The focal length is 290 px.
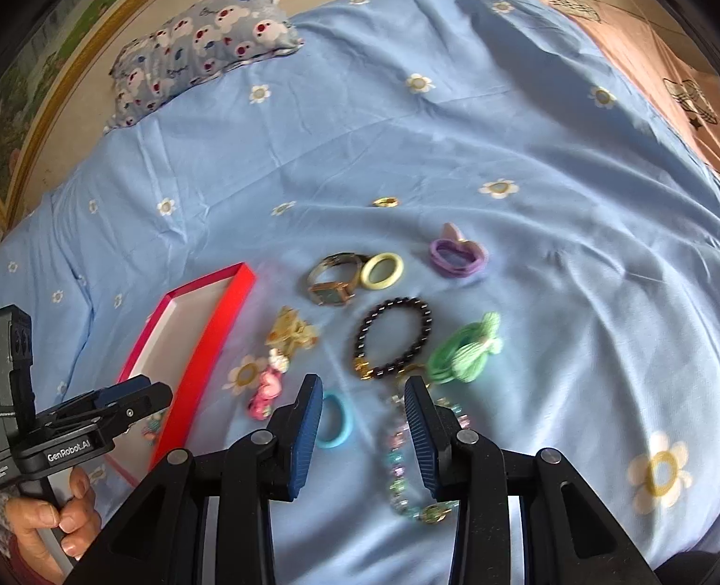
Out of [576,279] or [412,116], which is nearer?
[576,279]

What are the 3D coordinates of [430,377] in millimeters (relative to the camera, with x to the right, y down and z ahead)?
(42, 50, 161)

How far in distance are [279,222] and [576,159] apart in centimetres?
45.7

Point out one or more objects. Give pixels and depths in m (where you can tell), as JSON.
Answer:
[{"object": "yellow flower clip", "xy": [291, 336], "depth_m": 0.232}, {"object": "pastel bracelet", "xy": [401, 460]}, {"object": "flowered sheet", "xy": [495, 141], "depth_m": 0.371}, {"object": "pink charm", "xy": [265, 394], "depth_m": 0.202}, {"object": "small gold ring", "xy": [385, 202]}, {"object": "patterned pillow", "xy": [204, 37]}]

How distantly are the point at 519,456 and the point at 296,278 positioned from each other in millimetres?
279

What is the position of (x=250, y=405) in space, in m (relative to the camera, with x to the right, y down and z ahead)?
(-0.085, 0.086, 0.200)

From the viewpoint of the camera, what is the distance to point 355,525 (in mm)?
117

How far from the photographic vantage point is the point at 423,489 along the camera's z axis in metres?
0.121

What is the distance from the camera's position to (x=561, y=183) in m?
0.258

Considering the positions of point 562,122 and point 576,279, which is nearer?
point 576,279

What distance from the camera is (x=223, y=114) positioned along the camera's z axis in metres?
0.490

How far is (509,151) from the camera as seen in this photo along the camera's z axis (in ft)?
1.164

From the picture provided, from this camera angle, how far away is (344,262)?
0.290 metres

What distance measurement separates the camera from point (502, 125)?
1.197 ft

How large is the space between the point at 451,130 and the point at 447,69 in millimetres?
144

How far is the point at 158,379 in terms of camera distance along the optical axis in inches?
11.74

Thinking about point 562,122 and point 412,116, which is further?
point 412,116

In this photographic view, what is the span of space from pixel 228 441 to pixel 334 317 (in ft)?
0.455
